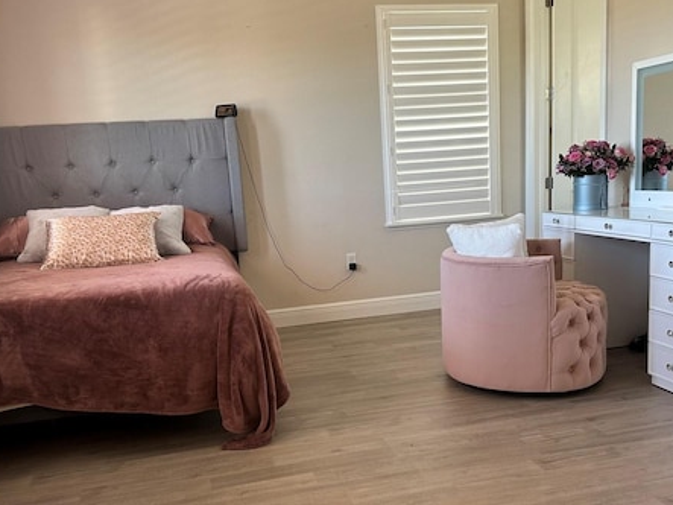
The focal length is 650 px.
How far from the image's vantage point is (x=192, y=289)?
265 cm

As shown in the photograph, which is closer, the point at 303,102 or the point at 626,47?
the point at 626,47

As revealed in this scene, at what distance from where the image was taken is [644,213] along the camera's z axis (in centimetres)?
344

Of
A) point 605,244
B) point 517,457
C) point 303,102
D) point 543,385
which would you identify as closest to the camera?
point 517,457

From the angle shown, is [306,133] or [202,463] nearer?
[202,463]

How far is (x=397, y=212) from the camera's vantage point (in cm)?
483

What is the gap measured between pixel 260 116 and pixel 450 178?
4.83 feet

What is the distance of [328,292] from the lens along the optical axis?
4773 millimetres

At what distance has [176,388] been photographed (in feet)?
8.61

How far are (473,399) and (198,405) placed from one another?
1.29 m

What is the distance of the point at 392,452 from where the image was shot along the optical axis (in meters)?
2.54

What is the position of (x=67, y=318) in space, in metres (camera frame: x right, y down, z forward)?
(-1.05, 0.26, 2.55)

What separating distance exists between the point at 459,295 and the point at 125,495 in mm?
1701

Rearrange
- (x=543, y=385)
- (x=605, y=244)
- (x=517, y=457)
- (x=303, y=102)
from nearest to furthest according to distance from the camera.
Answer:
(x=517, y=457) < (x=543, y=385) < (x=605, y=244) < (x=303, y=102)

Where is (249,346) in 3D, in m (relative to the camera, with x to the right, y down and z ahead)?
(-0.35, 0.38, 2.62)

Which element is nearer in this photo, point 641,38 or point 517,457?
point 517,457

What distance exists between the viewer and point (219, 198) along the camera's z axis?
440 centimetres

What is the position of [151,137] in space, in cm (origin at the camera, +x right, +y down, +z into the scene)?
(-121, -74, 430)

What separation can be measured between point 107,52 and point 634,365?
371 centimetres

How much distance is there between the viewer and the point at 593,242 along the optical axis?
368 centimetres

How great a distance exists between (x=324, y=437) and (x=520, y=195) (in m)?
3.04

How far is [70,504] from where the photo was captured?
2.28 metres

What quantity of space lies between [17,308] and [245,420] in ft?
3.27
